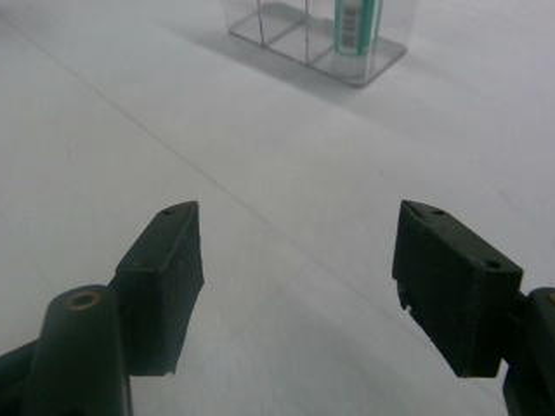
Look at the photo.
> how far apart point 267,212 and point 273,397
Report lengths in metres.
About 0.084 m.
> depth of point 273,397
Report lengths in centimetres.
About 13.6 cm.
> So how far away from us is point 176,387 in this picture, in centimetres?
About 14.0 cm.
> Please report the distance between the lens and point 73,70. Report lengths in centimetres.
About 28.1 cm.
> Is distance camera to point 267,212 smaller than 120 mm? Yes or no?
No.
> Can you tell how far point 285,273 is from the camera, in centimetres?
About 16.6 cm.
